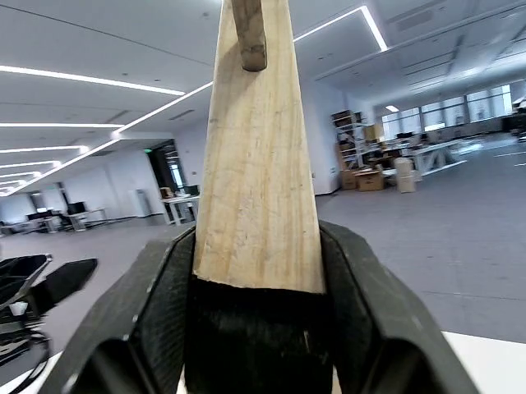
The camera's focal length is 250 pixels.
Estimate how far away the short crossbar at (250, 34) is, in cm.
10.2
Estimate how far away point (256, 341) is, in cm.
7.0
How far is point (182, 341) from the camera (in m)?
0.071
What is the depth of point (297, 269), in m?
0.075
